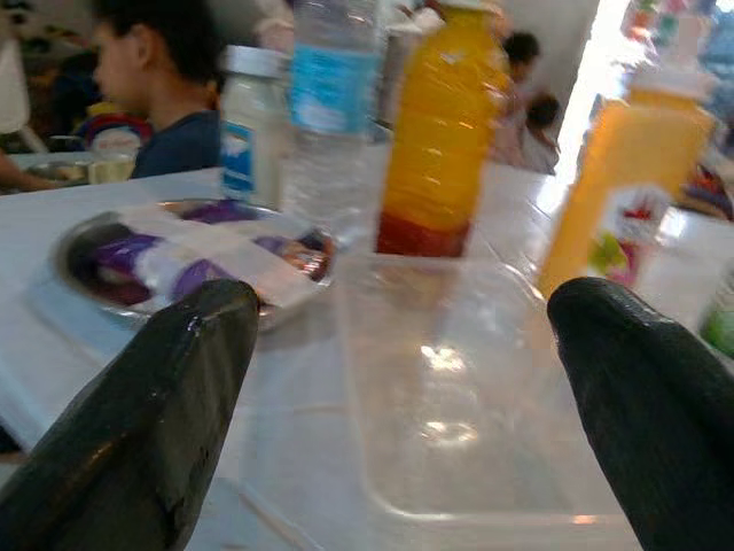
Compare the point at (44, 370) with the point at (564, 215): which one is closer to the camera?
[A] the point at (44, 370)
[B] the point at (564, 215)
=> A
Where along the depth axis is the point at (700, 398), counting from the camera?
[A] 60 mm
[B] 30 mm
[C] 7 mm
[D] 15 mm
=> A
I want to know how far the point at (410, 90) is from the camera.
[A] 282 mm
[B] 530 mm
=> A
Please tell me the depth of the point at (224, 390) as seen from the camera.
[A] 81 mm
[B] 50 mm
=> A
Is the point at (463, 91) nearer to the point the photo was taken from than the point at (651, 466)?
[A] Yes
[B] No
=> B
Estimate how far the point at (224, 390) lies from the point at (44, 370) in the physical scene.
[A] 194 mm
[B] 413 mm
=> A
